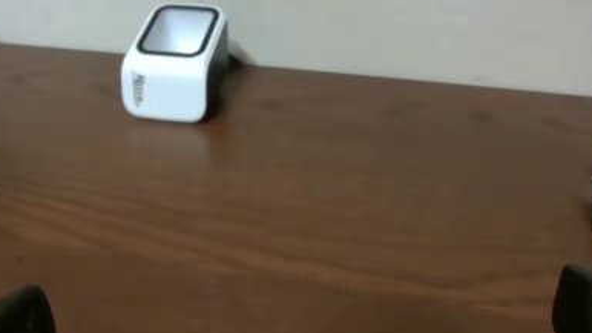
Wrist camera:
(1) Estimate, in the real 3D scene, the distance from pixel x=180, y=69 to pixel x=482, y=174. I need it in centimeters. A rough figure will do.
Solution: Approximately 30 cm
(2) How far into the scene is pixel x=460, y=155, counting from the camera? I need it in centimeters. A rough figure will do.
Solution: Approximately 47 cm
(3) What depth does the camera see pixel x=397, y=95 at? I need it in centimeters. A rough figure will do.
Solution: Approximately 57 cm
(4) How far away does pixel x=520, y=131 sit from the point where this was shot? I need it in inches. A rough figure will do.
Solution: Approximately 20 in
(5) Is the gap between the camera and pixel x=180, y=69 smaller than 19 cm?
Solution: No
